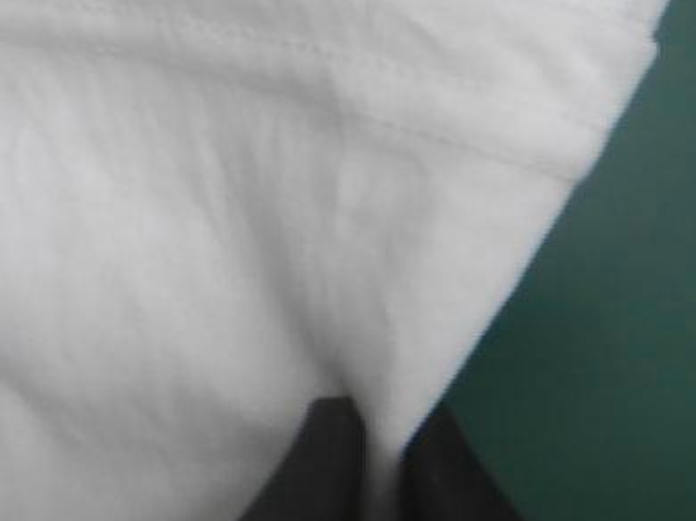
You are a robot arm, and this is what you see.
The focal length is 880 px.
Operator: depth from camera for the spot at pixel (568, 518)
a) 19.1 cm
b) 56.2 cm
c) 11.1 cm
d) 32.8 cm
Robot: a
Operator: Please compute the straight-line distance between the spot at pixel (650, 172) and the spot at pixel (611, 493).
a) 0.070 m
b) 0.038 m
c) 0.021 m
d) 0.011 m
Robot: a
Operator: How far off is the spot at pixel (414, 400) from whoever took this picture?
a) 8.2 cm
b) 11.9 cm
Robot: b
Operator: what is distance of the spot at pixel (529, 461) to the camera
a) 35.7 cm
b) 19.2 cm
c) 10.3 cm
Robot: b
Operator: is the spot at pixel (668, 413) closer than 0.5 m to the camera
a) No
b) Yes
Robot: b
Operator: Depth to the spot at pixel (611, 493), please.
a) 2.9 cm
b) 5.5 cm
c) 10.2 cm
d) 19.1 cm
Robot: d
